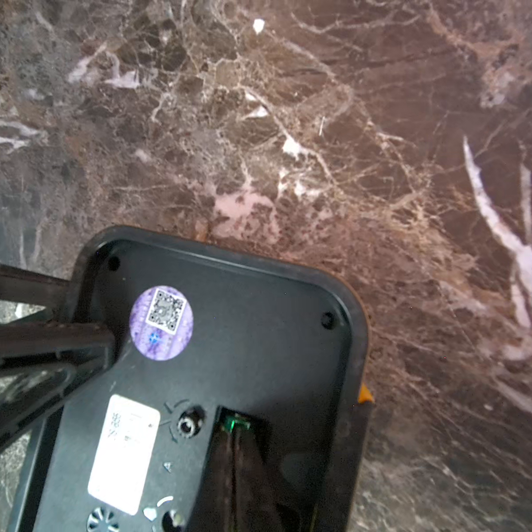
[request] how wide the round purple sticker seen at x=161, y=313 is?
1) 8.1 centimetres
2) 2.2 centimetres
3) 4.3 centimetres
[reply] 2
